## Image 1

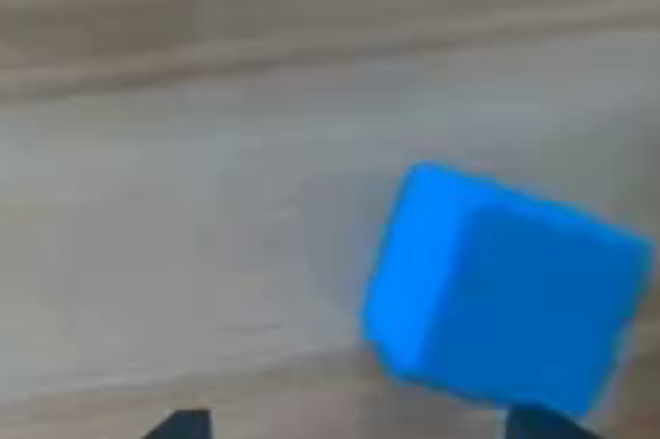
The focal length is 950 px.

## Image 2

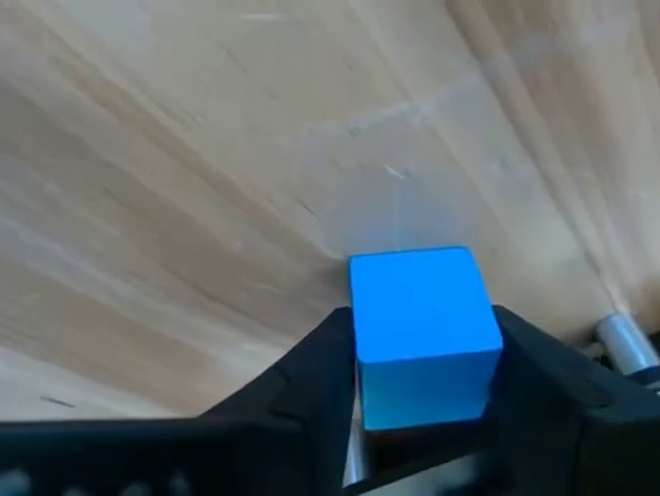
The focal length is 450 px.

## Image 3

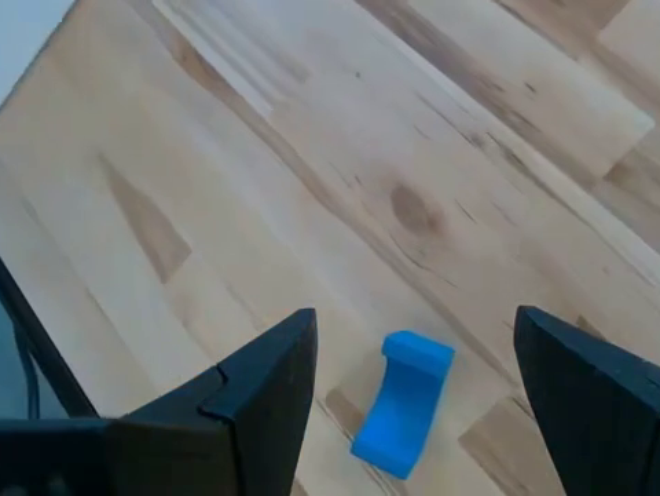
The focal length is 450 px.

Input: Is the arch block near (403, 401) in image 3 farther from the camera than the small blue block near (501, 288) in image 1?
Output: Yes.
